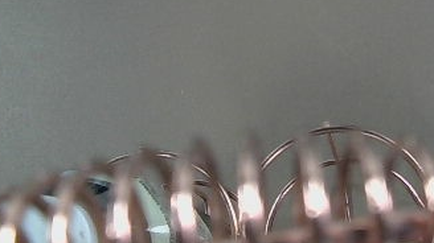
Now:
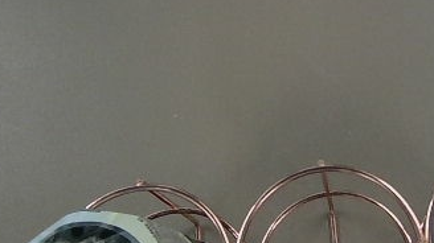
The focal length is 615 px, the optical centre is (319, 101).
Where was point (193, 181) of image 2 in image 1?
[202, 157]
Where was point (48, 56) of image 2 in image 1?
[53, 37]
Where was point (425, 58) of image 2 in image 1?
out of view
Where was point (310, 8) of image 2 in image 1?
out of view
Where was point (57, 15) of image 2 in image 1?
out of view
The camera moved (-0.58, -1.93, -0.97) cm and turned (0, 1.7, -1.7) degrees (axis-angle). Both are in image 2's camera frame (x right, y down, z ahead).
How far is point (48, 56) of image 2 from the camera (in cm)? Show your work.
In image 1: (53, 37)
Lens distortion: small
With the camera's turn undone = (53, 37) rotated by (0, -1.7, 1.7) degrees = (33, 28)
Disparity in y = 28 - 56 = -28 px
Pixels from centre = 28 - 101 = -73 px
Depth = (focal length * move down - pixels from centre * move ahead) / disparity = (615 * (-1.93) - (-73) * (-0.97)) / (-28) = (-1186.95 - 70.81) / (-28) = -1257.76 / (-28) = 44.9 cm
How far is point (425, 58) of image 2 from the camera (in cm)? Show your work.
In image 1: out of view, so can't triangulate
Estimated depth ≈ 43.4 cm
